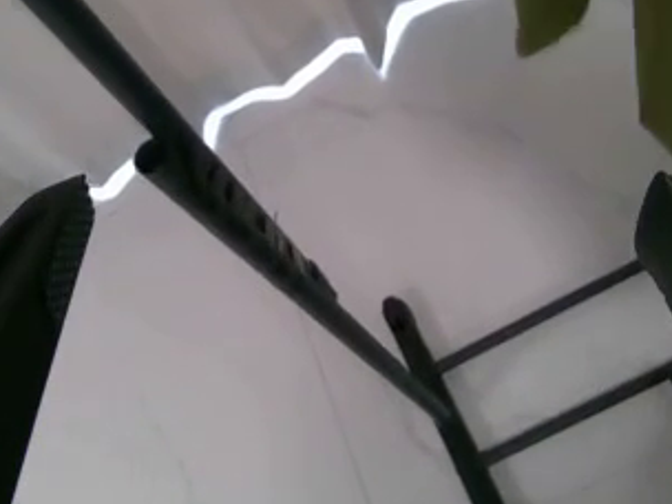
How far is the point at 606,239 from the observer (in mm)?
1066

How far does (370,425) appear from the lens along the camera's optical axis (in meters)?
1.070

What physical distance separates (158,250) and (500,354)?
65.1cm

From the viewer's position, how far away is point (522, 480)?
0.970 meters

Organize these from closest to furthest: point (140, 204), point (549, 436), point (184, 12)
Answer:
point (549, 436), point (184, 12), point (140, 204)

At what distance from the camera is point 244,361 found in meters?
1.182

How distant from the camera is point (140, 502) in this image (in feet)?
3.732

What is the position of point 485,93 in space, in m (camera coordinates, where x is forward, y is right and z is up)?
(1.236, 0.256, 0.272)

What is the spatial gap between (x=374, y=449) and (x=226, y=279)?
15.71 inches

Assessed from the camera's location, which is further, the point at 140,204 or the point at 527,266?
the point at 140,204

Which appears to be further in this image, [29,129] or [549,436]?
[29,129]

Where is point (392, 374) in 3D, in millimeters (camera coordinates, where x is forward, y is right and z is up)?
(779, 60, -131)

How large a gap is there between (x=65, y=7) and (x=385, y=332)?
851 mm

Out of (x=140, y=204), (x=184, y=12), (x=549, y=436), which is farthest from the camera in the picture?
(x=140, y=204)

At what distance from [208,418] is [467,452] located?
418 millimetres

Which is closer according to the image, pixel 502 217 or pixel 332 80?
pixel 502 217

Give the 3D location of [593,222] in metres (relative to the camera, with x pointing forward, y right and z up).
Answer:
(1.081, 0.382, 0.045)

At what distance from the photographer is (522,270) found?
3.567 feet

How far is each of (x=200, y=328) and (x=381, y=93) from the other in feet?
1.742

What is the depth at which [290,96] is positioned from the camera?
4.503ft

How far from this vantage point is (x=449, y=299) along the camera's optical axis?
1108 mm

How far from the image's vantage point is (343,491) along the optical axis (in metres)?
1.042

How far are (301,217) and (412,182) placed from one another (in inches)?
7.93
